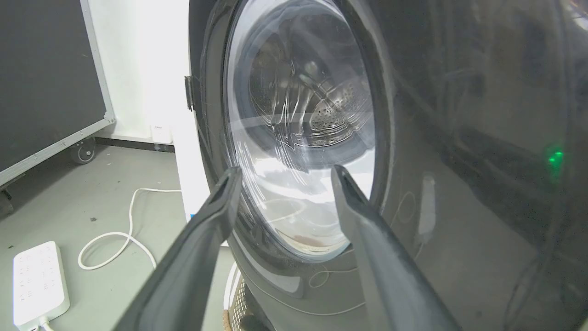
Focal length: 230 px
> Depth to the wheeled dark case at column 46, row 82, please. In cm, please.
The wheeled dark case at column 46, row 82 sits about 73.6 cm away.
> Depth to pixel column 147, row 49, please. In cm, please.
Pixel column 147, row 49 sits about 90.9 cm away.
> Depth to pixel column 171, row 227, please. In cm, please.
Pixel column 171, row 227 sits about 72.2 cm away.
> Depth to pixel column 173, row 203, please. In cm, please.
Pixel column 173, row 203 sits about 81.9 cm away.
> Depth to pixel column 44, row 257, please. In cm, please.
Pixel column 44, row 257 sits about 55.9 cm away.
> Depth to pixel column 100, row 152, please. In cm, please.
Pixel column 100, row 152 sits about 109.5 cm away.
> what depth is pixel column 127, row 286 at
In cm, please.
I'd say 54.5 cm.
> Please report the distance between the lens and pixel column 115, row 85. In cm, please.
About 99.2 cm.
